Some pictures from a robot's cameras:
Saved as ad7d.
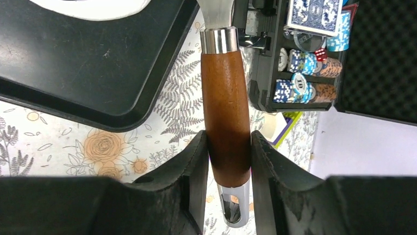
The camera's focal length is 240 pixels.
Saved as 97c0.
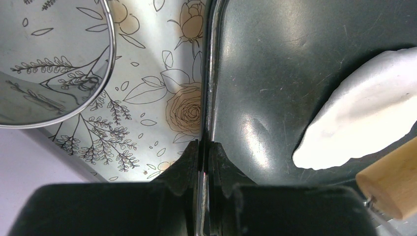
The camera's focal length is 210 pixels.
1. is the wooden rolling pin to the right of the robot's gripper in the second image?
Yes.
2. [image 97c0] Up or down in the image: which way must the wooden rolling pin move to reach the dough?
Up.
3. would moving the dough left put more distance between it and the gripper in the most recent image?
No.
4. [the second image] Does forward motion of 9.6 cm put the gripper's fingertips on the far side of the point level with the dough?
Yes.
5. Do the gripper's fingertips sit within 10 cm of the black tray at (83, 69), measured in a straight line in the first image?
No.
